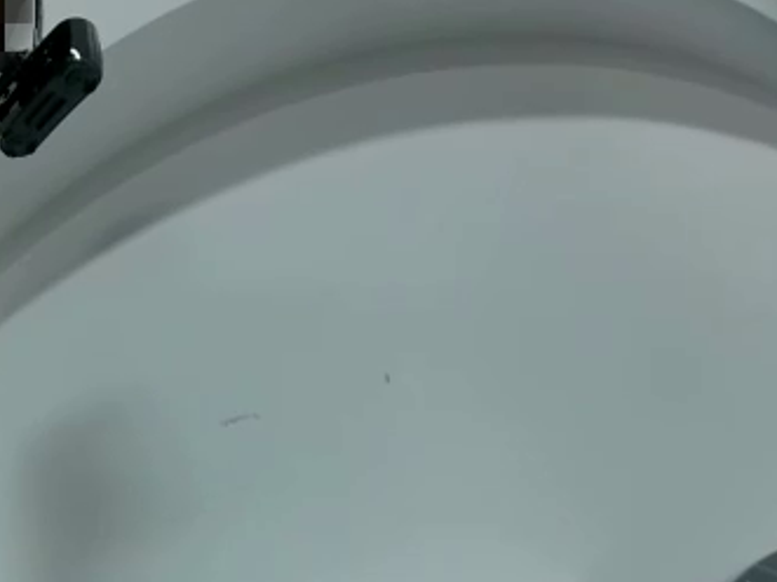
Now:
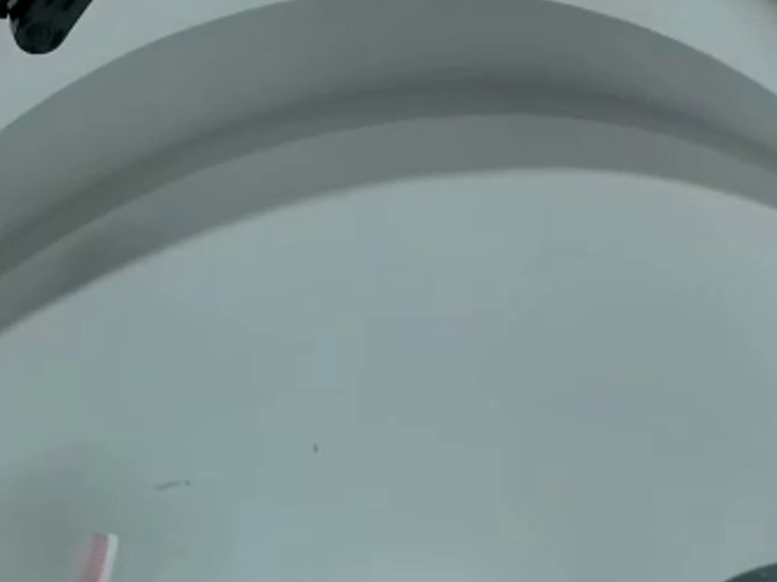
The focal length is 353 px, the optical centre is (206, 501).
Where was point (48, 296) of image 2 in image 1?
[106, 244]
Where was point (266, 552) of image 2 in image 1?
[332, 490]
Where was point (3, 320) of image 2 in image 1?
[60, 270]
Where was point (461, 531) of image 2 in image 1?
[529, 470]
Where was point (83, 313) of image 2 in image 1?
[143, 257]
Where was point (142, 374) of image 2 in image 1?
[205, 312]
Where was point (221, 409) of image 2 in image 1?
[287, 344]
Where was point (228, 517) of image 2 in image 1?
[294, 454]
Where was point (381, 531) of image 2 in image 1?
[450, 468]
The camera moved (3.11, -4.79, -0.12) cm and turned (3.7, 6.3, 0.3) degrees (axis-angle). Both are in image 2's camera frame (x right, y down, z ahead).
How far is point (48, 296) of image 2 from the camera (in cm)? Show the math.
Same point in image 1: (106, 244)
Lens distortion: too large to triangulate
Depth ~ 43.1 cm
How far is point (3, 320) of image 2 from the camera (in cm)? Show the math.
Same point in image 1: (60, 270)
Lens distortion: too large to triangulate
Depth ~ 45.8 cm
